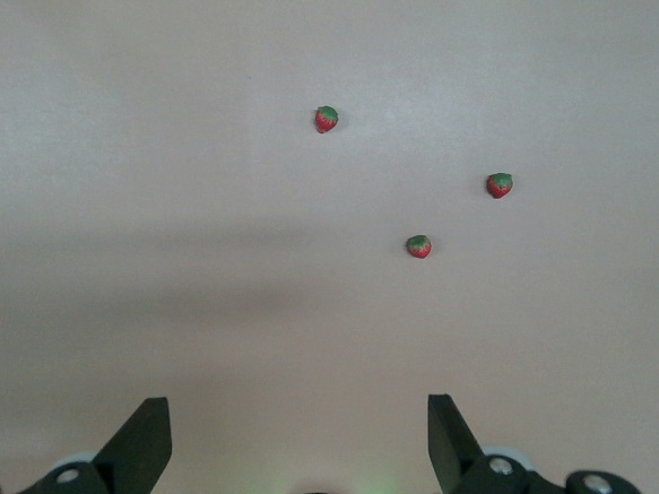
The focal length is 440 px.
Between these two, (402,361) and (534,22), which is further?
(402,361)

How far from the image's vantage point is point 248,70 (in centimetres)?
60.5

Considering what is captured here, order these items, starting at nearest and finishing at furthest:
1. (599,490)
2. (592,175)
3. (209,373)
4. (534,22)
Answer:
(599,490)
(534,22)
(592,175)
(209,373)

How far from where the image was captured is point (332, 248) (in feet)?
2.16

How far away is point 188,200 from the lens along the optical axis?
2.108ft

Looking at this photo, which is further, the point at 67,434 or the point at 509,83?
the point at 67,434

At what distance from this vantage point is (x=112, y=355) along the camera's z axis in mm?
694

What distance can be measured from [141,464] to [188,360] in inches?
23.78

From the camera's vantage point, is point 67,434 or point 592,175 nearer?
point 592,175

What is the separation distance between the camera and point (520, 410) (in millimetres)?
712

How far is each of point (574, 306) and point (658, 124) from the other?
288 mm

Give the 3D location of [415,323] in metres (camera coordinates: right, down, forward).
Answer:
(0.133, 0.119, 0.681)

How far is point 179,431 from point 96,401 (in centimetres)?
14.2

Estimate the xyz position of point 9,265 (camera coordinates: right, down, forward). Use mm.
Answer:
(-490, 28, 662)

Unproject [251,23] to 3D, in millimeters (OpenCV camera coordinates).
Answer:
(-107, -307, 592)

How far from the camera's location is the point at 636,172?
2.077 ft

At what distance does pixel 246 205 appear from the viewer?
2.112 ft

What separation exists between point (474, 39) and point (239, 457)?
742mm

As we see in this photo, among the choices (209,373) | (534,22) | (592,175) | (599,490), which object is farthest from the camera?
(209,373)

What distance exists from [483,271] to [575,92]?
0.29 m

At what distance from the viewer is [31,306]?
0.68 m

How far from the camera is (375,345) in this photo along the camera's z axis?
27.15 inches

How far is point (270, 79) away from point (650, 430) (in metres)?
0.82
